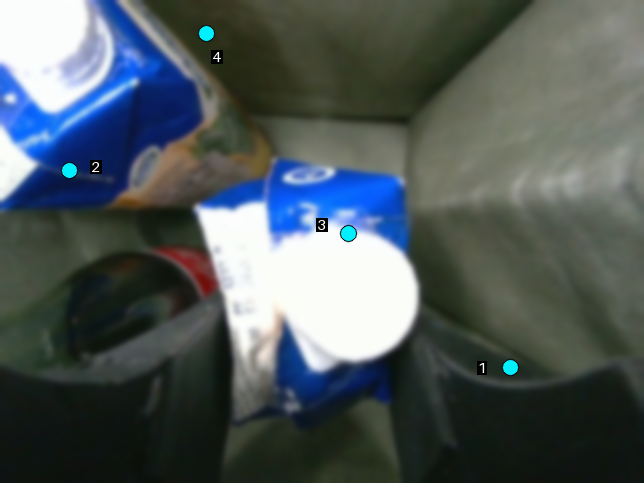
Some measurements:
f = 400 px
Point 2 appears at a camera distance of 13 centimetres.
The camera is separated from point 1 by 7 centimetres.
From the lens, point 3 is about 9 centimetres away.
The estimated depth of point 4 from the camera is 21 centimetres.
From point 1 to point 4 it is 22 centimetres.
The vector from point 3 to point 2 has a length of 10 centimetres.
